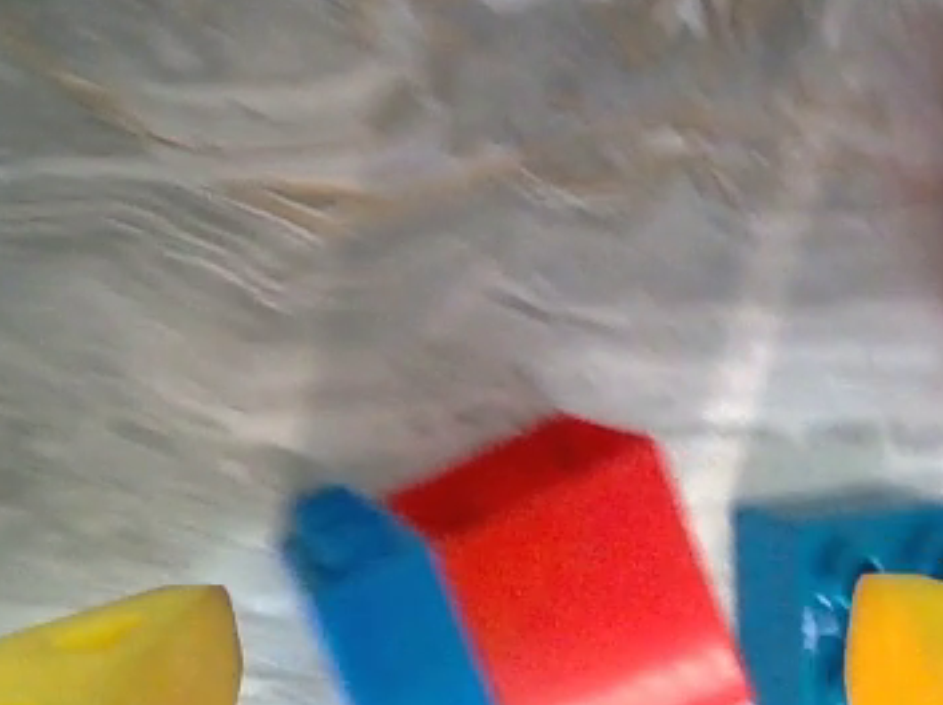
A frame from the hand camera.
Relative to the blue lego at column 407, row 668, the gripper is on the right.
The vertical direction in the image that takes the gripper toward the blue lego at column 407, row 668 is down.
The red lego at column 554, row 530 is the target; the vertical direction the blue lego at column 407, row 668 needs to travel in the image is up.
